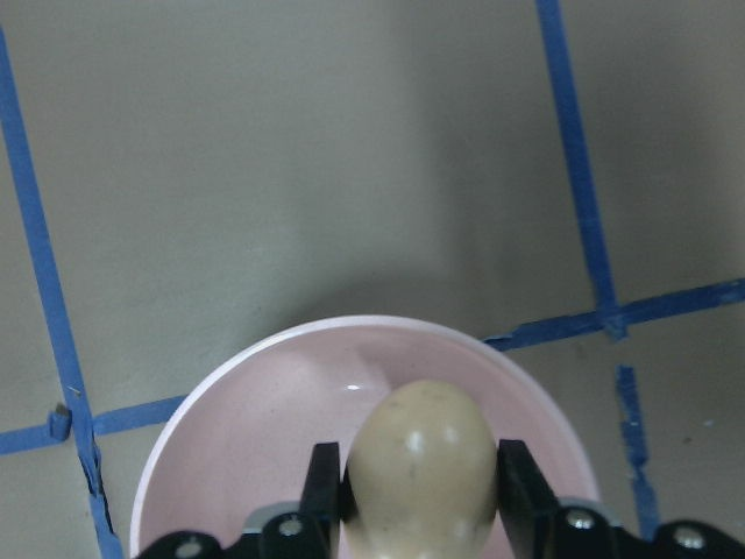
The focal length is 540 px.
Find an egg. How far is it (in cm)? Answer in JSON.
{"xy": [423, 453], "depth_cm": 14.4}
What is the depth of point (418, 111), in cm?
23.4
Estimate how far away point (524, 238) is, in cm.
23.5
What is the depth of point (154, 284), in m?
0.236
